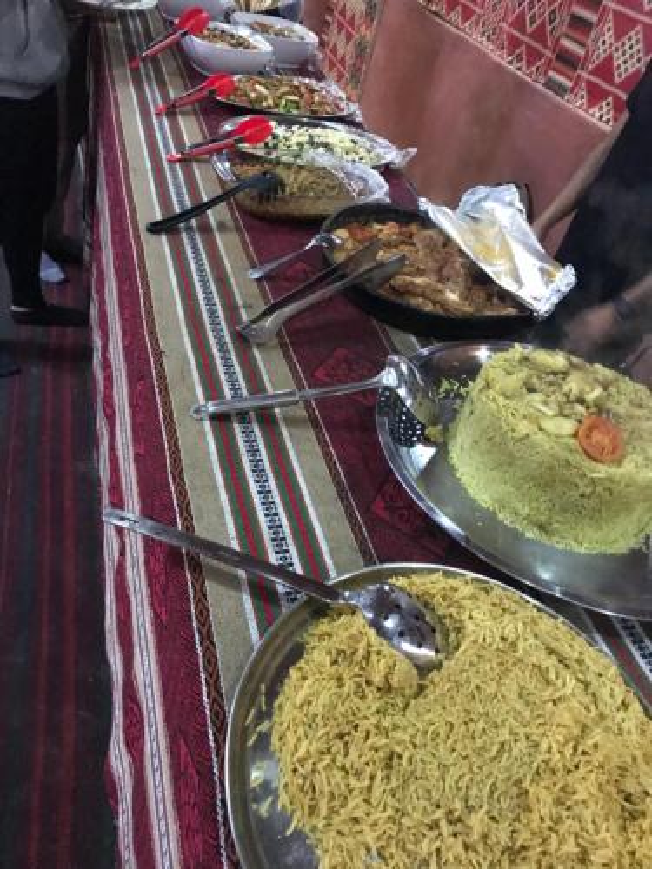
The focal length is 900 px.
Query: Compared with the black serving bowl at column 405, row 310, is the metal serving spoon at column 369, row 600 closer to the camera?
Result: Yes.
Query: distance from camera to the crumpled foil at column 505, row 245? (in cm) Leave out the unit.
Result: 140.0
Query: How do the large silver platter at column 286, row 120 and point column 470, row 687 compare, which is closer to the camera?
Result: point column 470, row 687
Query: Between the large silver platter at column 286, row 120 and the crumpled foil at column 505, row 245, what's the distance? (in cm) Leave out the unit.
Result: 62.1
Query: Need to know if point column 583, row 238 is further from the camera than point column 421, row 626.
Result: Yes.
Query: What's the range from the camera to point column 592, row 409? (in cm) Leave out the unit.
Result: 106.3
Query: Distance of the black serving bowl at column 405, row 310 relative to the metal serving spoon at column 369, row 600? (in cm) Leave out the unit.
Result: 51.2
